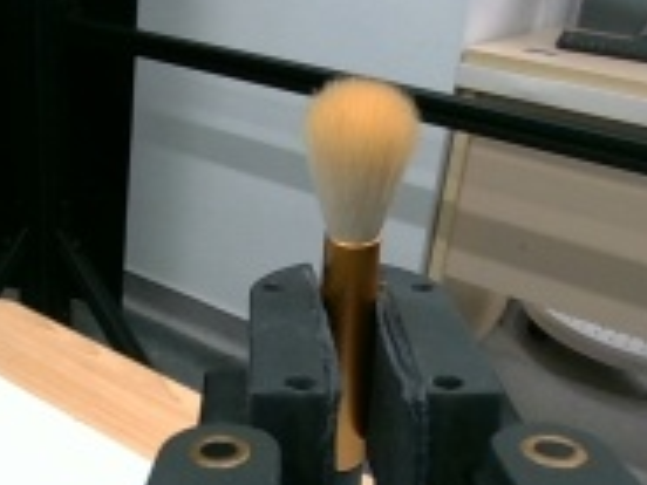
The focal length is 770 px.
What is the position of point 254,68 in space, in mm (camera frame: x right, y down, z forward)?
(-108, -267, 1190)

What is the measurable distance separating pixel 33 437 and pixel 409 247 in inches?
43.83

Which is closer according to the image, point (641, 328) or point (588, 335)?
point (641, 328)

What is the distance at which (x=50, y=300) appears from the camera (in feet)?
5.251

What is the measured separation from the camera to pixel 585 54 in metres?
1.407

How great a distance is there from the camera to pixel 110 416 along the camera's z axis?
19.33 inches

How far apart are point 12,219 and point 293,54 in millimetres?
692

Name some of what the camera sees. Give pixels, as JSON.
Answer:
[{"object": "makeup brush", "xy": [360, 216]}]

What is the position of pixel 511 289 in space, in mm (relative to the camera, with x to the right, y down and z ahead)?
(346, 90, 1440)

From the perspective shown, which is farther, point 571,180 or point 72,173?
point 72,173

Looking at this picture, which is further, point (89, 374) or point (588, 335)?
point (588, 335)

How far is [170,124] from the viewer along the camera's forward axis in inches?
67.18

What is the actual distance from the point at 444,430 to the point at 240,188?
1.590 m

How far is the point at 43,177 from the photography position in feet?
4.932

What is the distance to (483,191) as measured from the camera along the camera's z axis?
1409mm

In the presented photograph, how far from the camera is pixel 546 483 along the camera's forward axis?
0.066m

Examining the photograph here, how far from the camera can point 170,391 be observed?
0.526 m

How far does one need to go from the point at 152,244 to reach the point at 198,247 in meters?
0.147
